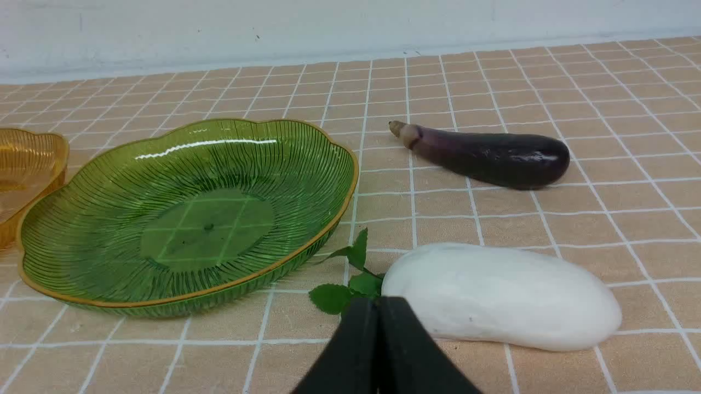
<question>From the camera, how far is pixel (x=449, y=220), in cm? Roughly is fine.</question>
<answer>Depth: 38 cm.</answer>
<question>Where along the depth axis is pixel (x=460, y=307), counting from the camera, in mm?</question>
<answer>Estimated at 268 mm.</answer>
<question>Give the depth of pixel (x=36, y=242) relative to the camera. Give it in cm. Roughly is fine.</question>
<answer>The camera is 36 cm from pixel (x=36, y=242).</answer>
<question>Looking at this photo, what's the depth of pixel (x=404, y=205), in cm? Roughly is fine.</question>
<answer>I'd say 41 cm.</answer>
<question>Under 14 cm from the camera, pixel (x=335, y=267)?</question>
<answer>No.</answer>
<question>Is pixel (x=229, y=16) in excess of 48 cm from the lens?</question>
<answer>Yes.</answer>
